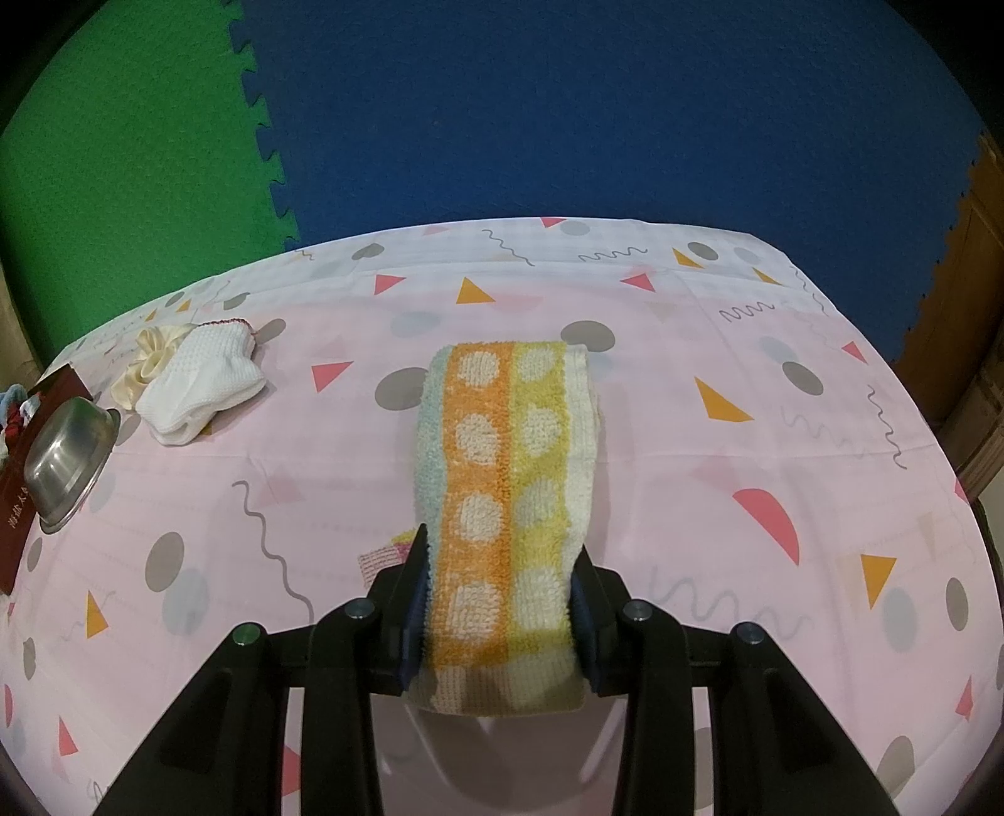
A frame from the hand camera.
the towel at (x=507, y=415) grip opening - 0.042 m
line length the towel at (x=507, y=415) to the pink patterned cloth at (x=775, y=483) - 0.123 m
